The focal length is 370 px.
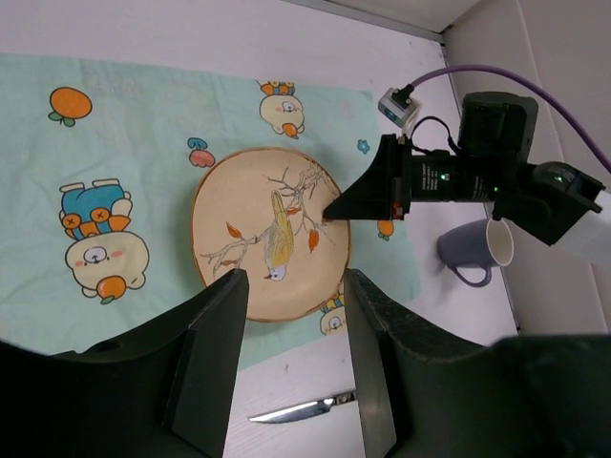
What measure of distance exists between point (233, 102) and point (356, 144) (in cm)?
21.2

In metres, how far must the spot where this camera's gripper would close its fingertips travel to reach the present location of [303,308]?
0.296

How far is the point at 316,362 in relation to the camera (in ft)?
1.572

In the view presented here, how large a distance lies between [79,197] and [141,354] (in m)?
0.351

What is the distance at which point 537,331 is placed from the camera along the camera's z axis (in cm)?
81.9

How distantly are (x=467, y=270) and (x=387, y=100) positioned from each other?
16.43 inches

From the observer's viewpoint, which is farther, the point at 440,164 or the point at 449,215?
the point at 449,215

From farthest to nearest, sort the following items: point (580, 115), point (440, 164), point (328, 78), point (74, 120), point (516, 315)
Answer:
point (516, 315) > point (580, 115) > point (328, 78) > point (440, 164) > point (74, 120)

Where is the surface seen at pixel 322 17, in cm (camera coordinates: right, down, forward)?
(2.3, -35.6, 60.9)

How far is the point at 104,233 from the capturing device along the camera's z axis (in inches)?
14.25

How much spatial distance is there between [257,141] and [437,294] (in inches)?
15.81

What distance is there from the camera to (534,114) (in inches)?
14.71

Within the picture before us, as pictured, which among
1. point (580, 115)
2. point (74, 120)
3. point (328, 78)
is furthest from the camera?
point (580, 115)

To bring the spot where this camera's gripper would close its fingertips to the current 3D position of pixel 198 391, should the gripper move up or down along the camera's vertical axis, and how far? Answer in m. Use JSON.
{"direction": "down", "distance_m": 0.020}

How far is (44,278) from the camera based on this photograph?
1.081ft

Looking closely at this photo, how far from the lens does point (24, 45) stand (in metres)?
0.354

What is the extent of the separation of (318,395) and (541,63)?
0.749 meters

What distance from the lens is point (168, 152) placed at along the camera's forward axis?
415mm

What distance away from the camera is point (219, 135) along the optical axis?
45.7 centimetres

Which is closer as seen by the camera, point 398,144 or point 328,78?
point 398,144

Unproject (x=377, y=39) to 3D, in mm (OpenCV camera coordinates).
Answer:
(128, -360, 686)

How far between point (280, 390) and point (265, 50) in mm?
455

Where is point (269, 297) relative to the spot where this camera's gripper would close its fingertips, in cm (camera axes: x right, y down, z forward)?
(-3.8, 5.5, 27.2)

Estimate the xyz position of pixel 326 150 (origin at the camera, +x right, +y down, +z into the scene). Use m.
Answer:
(0.028, -0.125, 0.557)

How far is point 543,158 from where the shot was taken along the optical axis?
75.2 centimetres

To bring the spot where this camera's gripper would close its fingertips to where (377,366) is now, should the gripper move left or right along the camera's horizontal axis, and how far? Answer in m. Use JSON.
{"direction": "right", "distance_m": 0.020}

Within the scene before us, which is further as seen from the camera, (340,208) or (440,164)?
(340,208)
